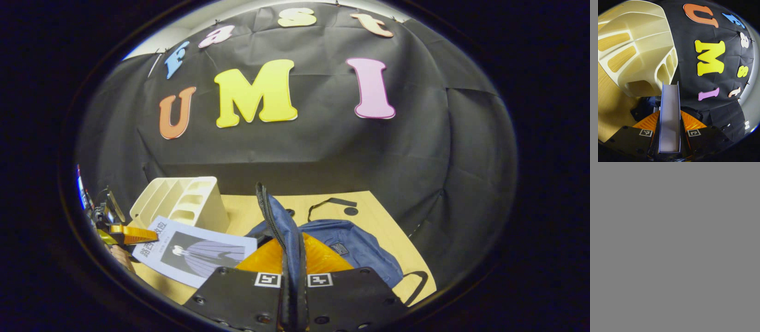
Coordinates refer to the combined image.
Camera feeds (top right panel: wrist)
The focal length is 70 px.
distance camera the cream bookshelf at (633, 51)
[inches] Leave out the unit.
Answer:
9
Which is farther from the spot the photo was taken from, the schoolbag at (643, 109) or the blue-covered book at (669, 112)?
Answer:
schoolbag
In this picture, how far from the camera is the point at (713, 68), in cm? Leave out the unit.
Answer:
60
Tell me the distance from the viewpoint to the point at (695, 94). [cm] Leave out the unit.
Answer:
76
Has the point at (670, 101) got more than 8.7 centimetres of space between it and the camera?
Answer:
yes
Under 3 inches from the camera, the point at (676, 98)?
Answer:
no
